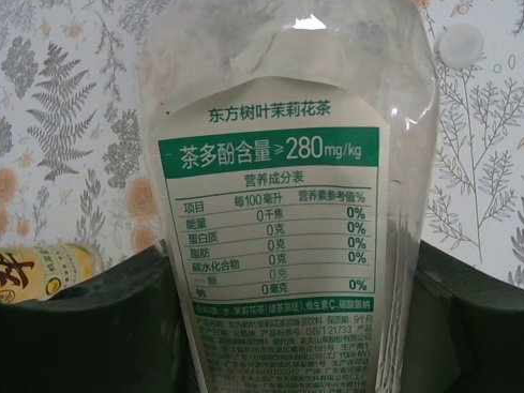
<question>In the real world, how wide is the loose bottle cap?</question>
<answer>Around 3.5 cm across.</answer>
